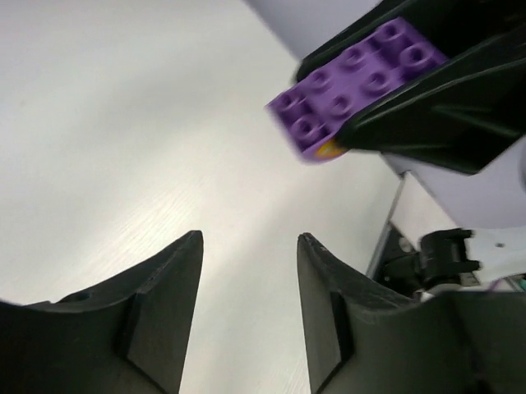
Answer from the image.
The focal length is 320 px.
left or right from the jaws to the purple brick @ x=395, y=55: right
forward end effector travel left to the purple brick: 4.2 cm
